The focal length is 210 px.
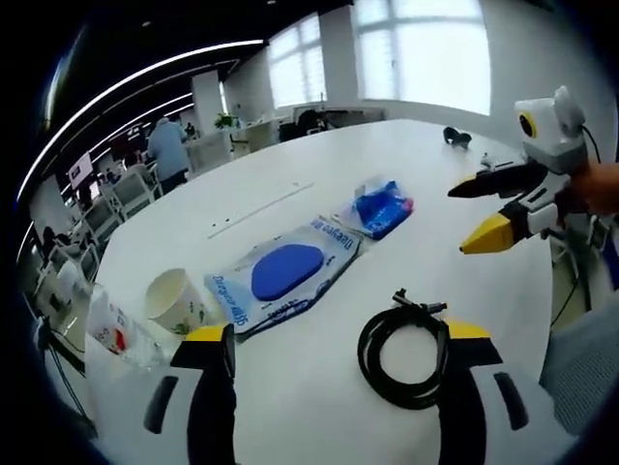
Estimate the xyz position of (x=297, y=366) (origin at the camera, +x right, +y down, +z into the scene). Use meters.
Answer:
(-0.033, 0.129, 0.177)

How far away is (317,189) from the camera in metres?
0.479

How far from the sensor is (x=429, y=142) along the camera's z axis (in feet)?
2.658

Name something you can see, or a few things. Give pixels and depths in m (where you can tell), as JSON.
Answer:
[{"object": "paper cup", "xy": [176, 300], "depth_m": 0.153}, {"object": "blue crumpled bag", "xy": [382, 208], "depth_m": 0.362}, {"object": "standing person", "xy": [166, 155], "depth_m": 1.640}, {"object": "small plastic bottle", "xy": [108, 329]}, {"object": "long thin strip", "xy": [258, 209], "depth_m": 0.437}, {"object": "white round table", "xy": [290, 174], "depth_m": 0.580}]

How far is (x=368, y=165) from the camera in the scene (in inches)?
23.04

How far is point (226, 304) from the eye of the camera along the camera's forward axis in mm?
220

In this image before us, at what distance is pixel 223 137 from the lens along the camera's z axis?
165.7cm

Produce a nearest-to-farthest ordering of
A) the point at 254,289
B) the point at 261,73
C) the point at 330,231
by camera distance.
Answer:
the point at 254,289 → the point at 330,231 → the point at 261,73

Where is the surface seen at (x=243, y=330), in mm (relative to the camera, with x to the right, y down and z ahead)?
(-98, 103, 200)

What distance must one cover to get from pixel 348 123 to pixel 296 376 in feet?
8.644

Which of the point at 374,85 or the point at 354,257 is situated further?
the point at 374,85

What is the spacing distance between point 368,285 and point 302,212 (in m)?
0.214

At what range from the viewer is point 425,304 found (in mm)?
199

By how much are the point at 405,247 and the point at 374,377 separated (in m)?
0.197

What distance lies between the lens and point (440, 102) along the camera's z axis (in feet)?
5.319

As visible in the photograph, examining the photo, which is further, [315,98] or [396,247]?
[315,98]

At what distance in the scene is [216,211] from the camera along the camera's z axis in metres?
0.461

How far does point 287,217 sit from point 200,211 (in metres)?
0.283
